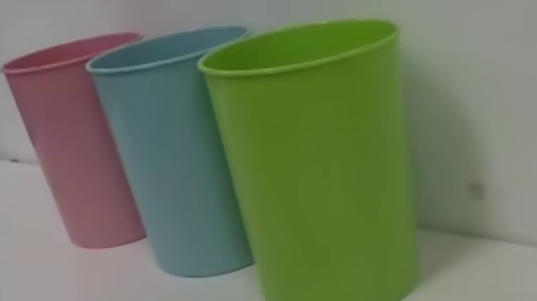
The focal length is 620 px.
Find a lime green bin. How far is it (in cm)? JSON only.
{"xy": [314, 142], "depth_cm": 45.6}
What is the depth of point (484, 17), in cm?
51.4
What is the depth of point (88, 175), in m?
0.701
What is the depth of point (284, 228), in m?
0.499
